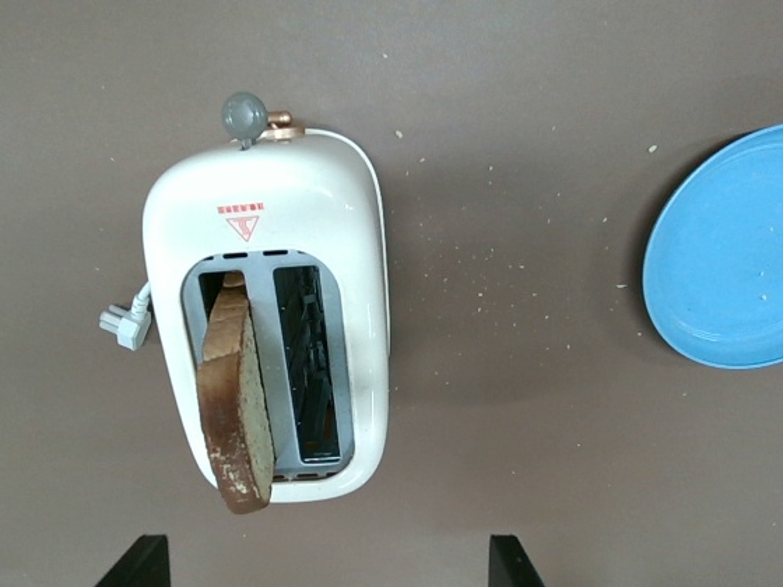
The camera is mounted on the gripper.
- Can you confirm the jaws are lined up with the bread slice @ (x=228, y=373) to within 50 mm?
- no
- Quick one: lateral offset from the jaws to the blue plate @ (x=726, y=266) in millimeters? No need to be exact. Reply in plain English.
- Centering the tool tip on the blue plate @ (x=726, y=266) calls for a sideways translation of 310 mm to the right.
- In the eye-in-hand camera, how far vertically is the blue plate @ (x=726, y=266) from the gripper's approach line in millimeters? No need to be exact. Reply in plain English.
- In the gripper's frame, the blue plate @ (x=726, y=266)'s up/down displacement from the approach line is 100 mm up.
